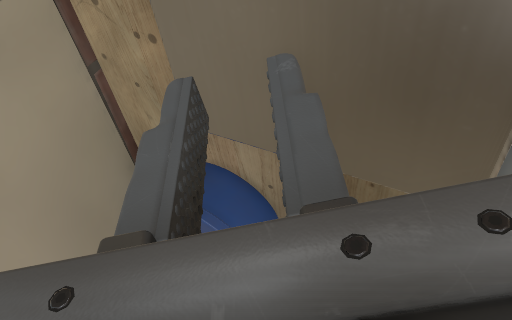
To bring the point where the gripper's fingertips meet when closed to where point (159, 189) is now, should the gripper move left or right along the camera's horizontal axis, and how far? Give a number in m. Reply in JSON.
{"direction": "left", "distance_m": 0.017}

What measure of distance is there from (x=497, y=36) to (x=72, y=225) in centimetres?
61.2

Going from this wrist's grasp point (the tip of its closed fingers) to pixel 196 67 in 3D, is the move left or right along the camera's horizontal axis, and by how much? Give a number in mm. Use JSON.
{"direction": "left", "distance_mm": 35}

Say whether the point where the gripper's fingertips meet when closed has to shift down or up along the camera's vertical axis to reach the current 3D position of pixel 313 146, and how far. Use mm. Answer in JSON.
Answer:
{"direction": "down", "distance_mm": 23}

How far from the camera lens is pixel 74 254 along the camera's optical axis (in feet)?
2.11

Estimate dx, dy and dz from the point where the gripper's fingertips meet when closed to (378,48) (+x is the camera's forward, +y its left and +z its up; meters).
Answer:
(0.056, -0.071, 0.031)

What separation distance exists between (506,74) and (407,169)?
0.282ft

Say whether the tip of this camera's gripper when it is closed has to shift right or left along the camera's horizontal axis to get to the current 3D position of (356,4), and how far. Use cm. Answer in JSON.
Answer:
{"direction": "right", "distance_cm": 5.7}

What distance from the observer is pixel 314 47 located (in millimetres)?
227

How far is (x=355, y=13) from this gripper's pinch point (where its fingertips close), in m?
0.09

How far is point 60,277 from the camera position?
0.07 m

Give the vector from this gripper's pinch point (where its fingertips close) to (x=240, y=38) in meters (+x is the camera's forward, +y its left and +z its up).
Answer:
(0.097, 0.002, 0.048)

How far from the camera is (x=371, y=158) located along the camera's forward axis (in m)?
0.27

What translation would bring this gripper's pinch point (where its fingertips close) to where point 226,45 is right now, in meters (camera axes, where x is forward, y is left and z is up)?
(0.107, 0.012, 0.047)

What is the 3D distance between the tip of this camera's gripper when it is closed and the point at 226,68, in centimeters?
12.7

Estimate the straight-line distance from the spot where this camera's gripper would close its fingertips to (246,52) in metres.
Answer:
0.11

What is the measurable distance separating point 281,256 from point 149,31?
0.43 metres

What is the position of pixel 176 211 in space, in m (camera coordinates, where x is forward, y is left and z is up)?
(0.100, 0.020, -0.013)

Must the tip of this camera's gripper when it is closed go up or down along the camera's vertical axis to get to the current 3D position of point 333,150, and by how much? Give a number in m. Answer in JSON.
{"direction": "down", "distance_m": 0.024}

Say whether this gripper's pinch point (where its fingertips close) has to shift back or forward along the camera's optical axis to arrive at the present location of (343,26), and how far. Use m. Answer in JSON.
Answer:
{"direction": "forward", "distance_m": 0.058}
